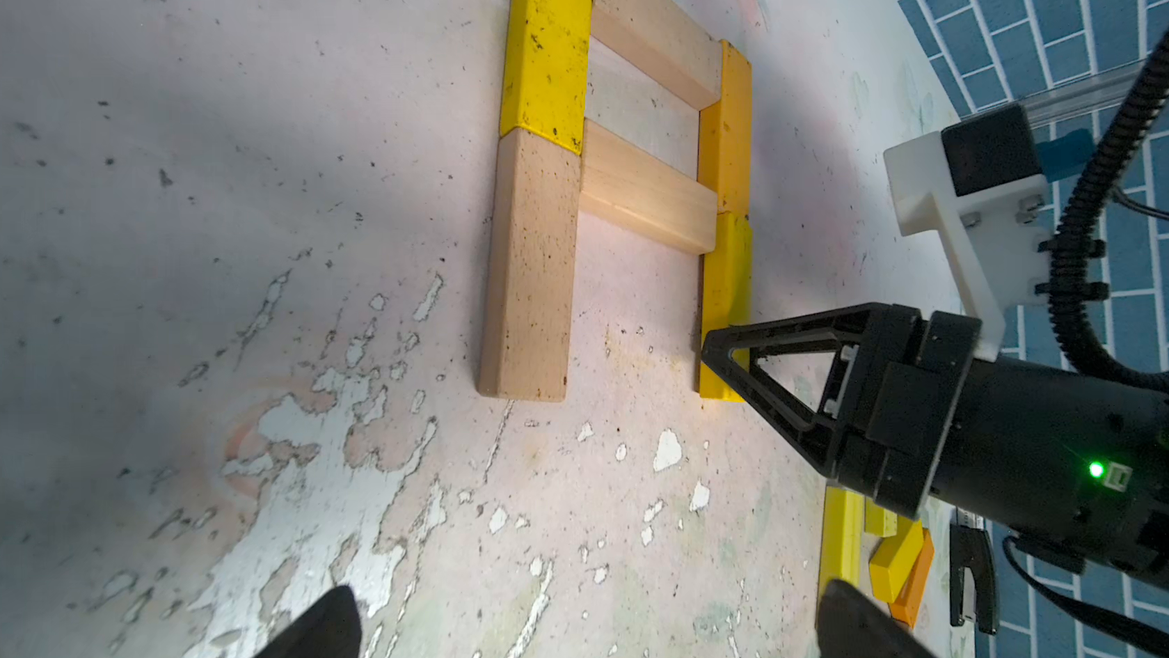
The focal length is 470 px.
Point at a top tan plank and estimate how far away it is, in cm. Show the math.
Position in the image: (650, 27)
Edges: (622, 58), (673, 1)
Apparent span = √((673 - 622)² + (58 - 1)²) = 76 px
Physical span ≈ 3.8 cm
Depth = focal length × physical span / apparent span = 470 × 3.8 / 76 = 23.5 cm
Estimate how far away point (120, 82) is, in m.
0.11
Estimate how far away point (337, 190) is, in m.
0.14
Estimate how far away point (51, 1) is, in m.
0.10
